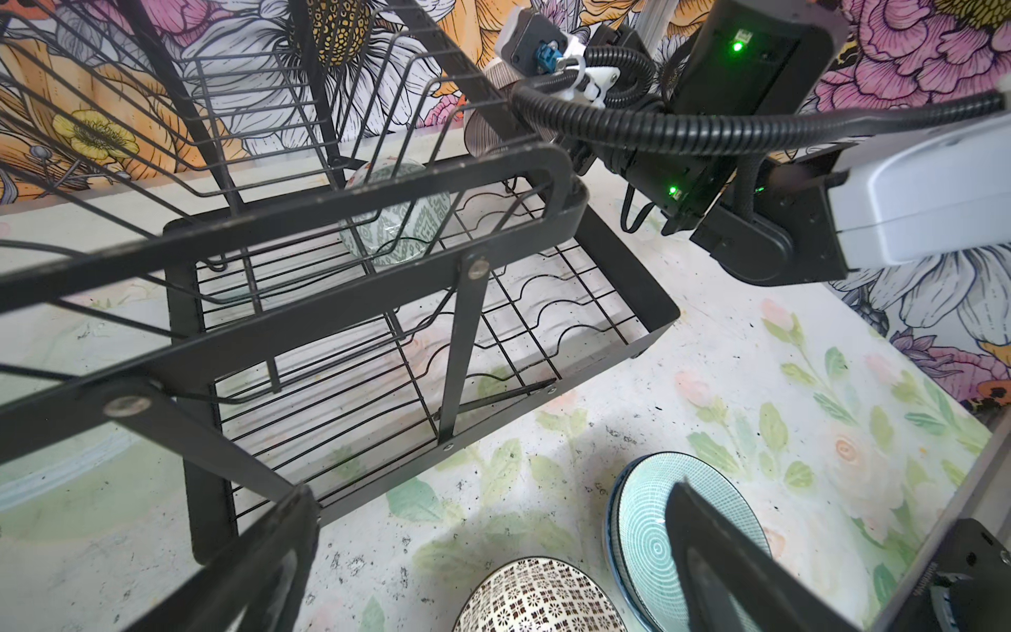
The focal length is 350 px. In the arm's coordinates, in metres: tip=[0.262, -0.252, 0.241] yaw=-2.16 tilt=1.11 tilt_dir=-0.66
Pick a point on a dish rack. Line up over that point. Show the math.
Dish rack: at (265, 349)
Spot straight below the gripper: (448, 560)
Offset right in the picture ≈ -0.065 m
Offset up in the picture ≈ 0.036 m
Picture right, in the arm's axes = (cos(yaw), sin(yaw)) = (cos(-2.16), sin(-2.16)) = (-0.556, -0.831)
Picture up, in the arm's axes = (-sin(yaw), cos(yaw)) = (0.831, -0.556)
Move = offset right · picture right + offset up · picture up = -0.065 · (-0.556, -0.831) + 0.036 · (0.831, -0.556) = (0.066, 0.034) m
Target = tip + move = (0.262, -0.252) + (0.066, 0.034) = (0.328, -0.218) m
Length of the move = √(0.066² + 0.034²) = 0.074 m
Lined up before moving (within 0.02 m)? 0.074 ≥ 0.02, so no
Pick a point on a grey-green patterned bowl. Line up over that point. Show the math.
Grey-green patterned bowl: at (637, 545)
Spot straight below the gripper: (448, 560)
Offset right in the picture ≈ 0.146 m
Offset up in the picture ≈ 0.007 m
Picture right, in the arm's axes = (cos(yaw), sin(yaw)) = (cos(-2.16), sin(-2.16)) = (-0.556, -0.831)
Picture up, in the arm's axes = (-sin(yaw), cos(yaw)) = (0.831, -0.556)
Move = offset right · picture right + offset up · picture up = 0.146 · (-0.556, -0.831) + 0.007 · (0.831, -0.556) = (-0.075, -0.125) m
Target = tip + move = (0.262, -0.252) + (-0.075, -0.125) = (0.187, -0.377) m
Length of the move = √((-0.075)² + (-0.125)²) = 0.146 m
Lined up before moving (within 0.02 m)? 0.146 ≥ 0.02, so no
